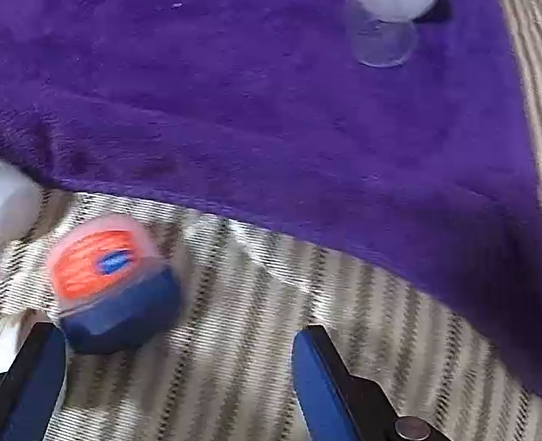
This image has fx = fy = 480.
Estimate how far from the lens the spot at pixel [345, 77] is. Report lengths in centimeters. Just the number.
18.1

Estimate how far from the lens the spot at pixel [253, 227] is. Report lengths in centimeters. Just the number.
15.3

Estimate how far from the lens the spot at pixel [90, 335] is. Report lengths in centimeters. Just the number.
11.5

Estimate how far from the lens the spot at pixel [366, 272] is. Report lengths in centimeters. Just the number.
14.9

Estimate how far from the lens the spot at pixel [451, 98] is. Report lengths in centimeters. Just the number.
18.0

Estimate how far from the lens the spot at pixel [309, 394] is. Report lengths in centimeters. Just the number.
10.3

